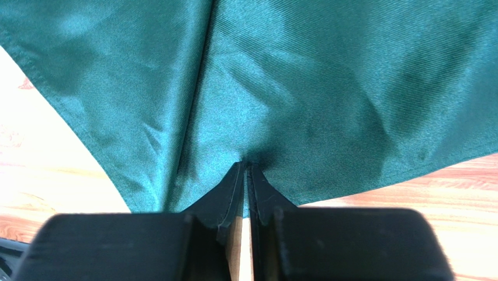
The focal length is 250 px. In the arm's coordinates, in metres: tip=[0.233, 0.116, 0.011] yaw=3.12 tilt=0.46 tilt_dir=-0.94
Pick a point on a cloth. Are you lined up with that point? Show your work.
Cloth: pixel (338, 91)
Going straight down, the gripper lands at: (244, 168)
Offset right in the picture ~ 0.044 m
Offset up in the picture ~ 0.051 m
Picture right, in the arm's axes = (cos(yaw), sin(yaw)) = (cos(3.12), sin(3.12)) = (-1.000, 0.022)
Picture up, in the arm's axes = (-sin(yaw), cos(yaw)) = (-0.022, -1.000)
Move = offset right * picture right + offset up * picture up = 0.044 * (-1.000, 0.022) + 0.051 * (-0.022, -1.000) = (-0.045, -0.050) m
Target = tip + move = (0.233, 0.116) + (-0.045, -0.050) = (0.188, 0.066) m
Length of the move = sqrt((-0.045)**2 + (-0.050)**2) = 0.067 m
Lined up (within 0.02 m)? 0.067 >= 0.02, so no
